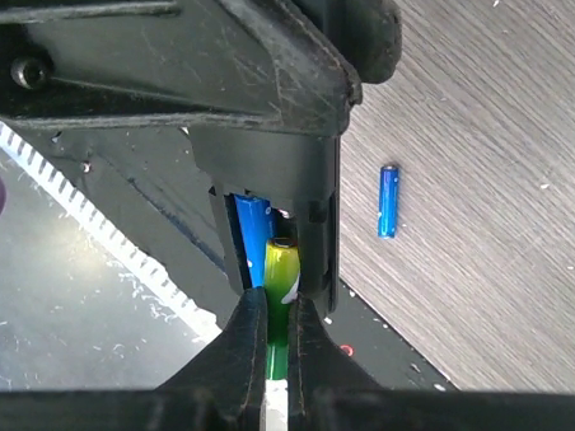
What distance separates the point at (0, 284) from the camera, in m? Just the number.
0.464
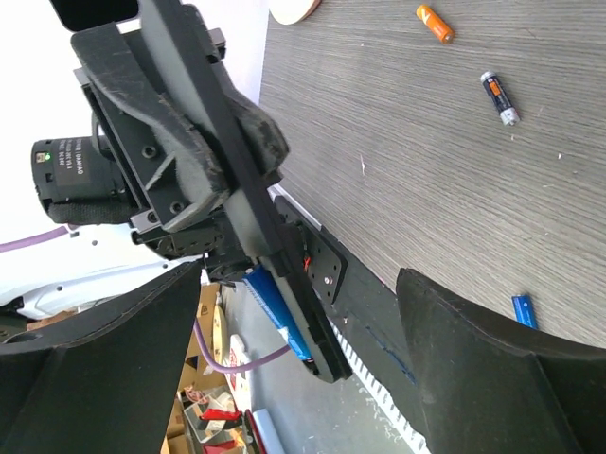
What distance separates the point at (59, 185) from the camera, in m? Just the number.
0.233
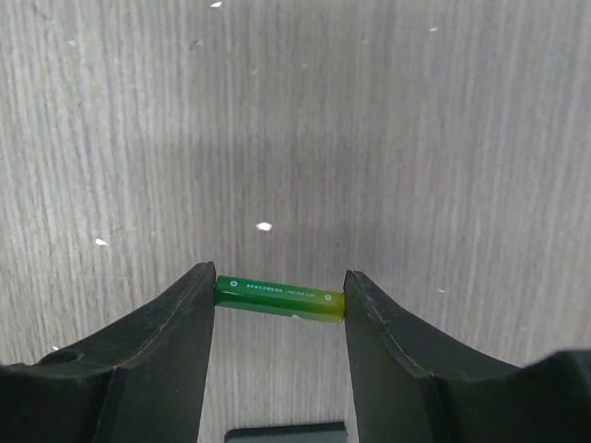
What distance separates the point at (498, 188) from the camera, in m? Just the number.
0.186
